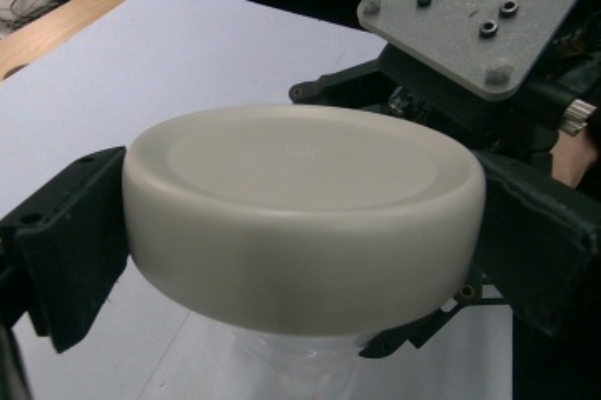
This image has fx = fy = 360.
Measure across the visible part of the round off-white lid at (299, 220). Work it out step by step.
Physical size ≈ 7.2 cm
Edge pixels: (127, 220), (479, 220)
Size in pixels = 479 - 127 = 352 px
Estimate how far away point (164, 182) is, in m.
0.070
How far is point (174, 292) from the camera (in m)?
0.072
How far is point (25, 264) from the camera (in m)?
0.063
